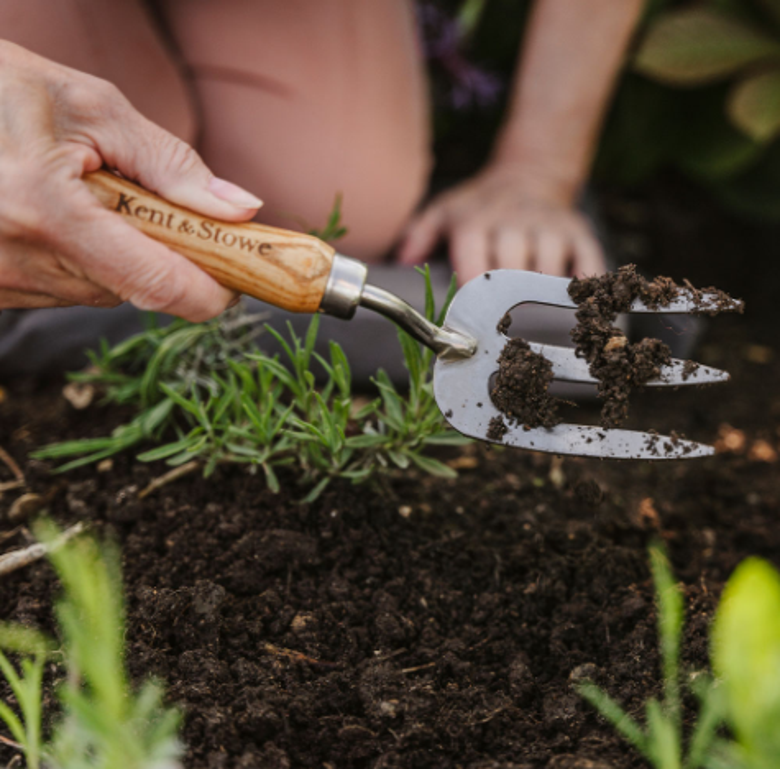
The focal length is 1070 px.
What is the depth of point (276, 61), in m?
0.649
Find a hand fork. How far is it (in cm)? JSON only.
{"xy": [454, 344], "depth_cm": 44.8}
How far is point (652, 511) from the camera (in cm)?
54.9
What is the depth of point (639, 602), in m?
0.453
